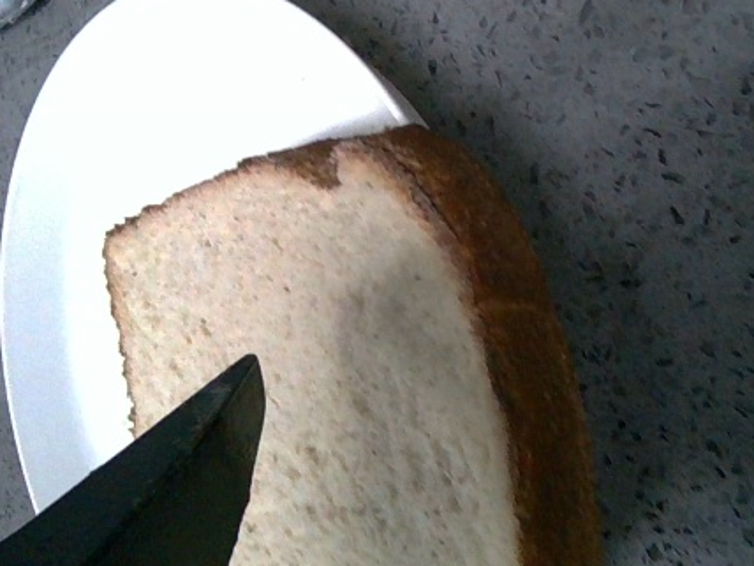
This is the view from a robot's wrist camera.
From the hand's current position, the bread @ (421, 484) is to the left.
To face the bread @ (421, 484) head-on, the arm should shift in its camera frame down.
